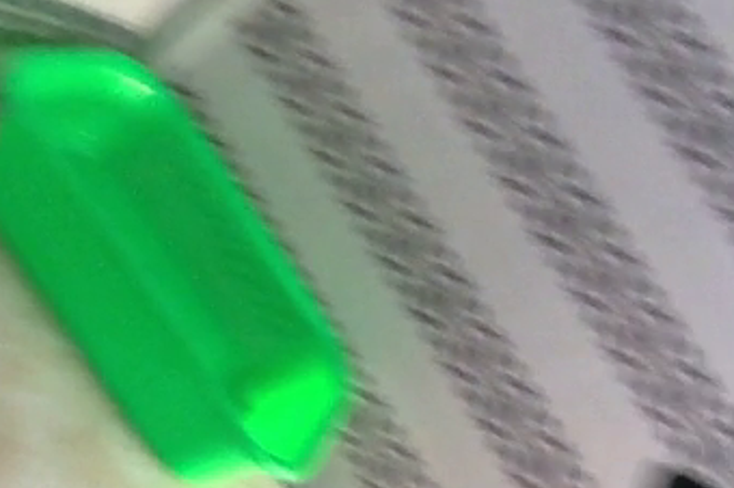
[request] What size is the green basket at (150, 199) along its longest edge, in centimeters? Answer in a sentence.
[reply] The physical length of the green basket at (150, 199) comes to roughly 36.4cm.
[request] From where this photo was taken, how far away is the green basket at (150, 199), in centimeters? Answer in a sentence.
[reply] The camera sees the green basket at (150, 199) at a depth of 82.7cm.
